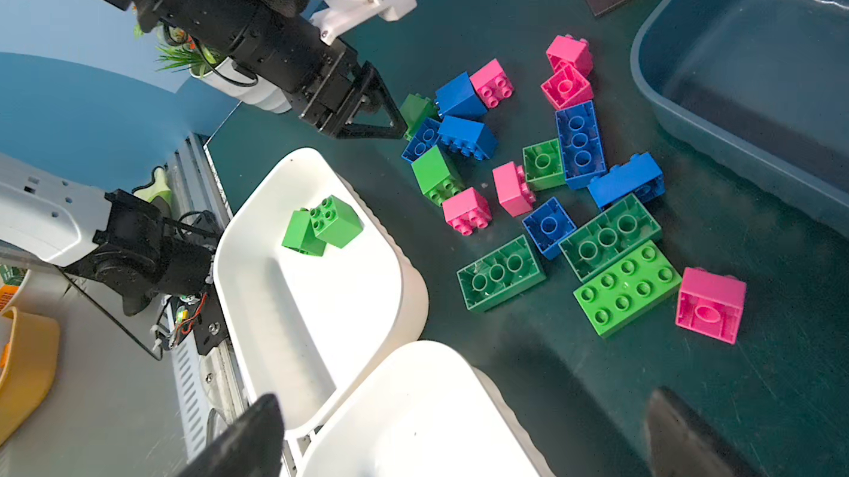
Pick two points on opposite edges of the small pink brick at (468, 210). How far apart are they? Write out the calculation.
Real span ≈ 3.7 cm
Opposite edges: (447, 222), (486, 202)
Span in the image = √((486 − 447)² + (222 − 202)²) = 44 px
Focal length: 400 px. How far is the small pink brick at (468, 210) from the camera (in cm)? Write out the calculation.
Depth = focal length × real span / span in the image = 400 × 3.7 / 44 = 33.6 cm
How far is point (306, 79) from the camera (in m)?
0.317
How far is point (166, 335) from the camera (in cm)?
52.4
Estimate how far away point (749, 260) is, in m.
0.257
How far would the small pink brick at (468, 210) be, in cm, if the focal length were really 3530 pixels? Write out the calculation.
Depth = focal length × real span / span in the image = 3530 × 3.7 / 44 = 296.8 cm
